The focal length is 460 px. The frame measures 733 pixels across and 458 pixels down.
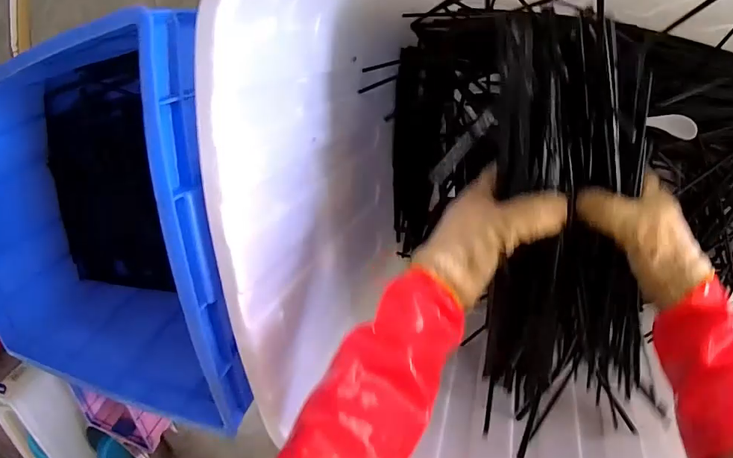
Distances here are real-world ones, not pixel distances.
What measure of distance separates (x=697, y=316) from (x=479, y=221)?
199 millimetres

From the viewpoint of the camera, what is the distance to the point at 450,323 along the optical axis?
37.8 cm

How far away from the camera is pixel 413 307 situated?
367 millimetres

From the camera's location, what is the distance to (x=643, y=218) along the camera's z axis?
32.9 centimetres

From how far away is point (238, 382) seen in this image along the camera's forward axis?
0.443m

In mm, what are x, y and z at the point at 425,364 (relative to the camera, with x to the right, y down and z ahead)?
(45, 107, 351)

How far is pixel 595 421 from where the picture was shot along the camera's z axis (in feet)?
1.532

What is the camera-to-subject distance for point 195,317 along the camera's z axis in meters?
0.374

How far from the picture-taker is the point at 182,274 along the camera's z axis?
0.360 metres

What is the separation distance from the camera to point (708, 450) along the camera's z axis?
252 millimetres

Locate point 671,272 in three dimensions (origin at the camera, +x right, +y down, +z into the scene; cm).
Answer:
(24.9, 3.2, 31.7)

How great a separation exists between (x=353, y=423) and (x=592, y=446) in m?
0.310

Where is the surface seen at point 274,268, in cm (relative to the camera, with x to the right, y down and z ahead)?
(-8.5, 3.4, 41.3)

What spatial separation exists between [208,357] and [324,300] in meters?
0.164

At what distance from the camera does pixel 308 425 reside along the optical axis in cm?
31.9

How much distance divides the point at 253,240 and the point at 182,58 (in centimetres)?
16.0

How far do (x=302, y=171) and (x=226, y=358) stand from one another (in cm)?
19.1
